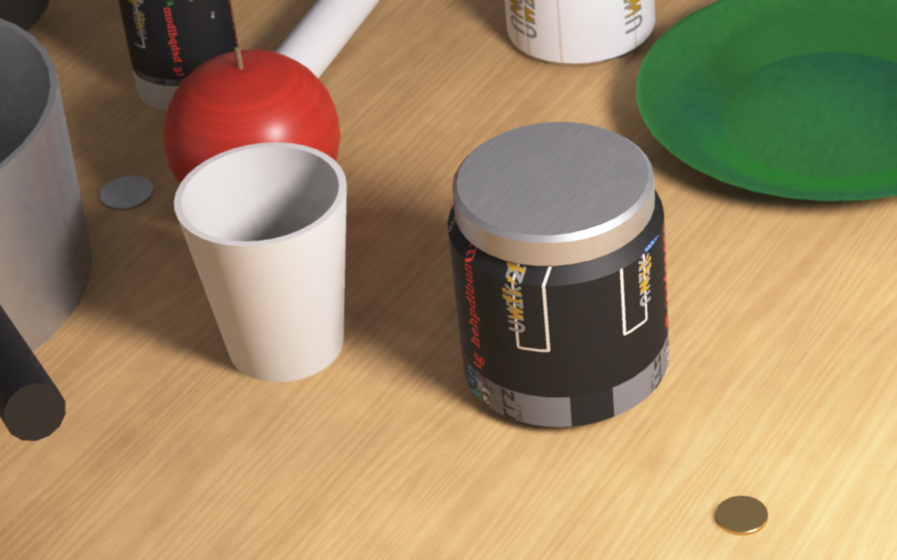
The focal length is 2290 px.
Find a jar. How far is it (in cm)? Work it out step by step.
Location: (559, 274)
Opposite edges: (546, 122), (576, 426)
Size in the image = √((576 - 546)² + (426 - 122)²) = 305 px
Real size ≈ 12.2 cm
Distance = focal length · real size / size in the image = 2290 · 12.2 / 305 = 91.6 cm
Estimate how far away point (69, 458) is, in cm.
93.2
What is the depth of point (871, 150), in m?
1.042
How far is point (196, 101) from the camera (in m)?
1.008
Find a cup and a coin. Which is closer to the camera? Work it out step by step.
Cup: pixel (277, 278), depth ≈ 91.4 cm
Coin: pixel (126, 193), depth ≈ 107.0 cm
Depths: 91.4 < 107.0
Answer: cup
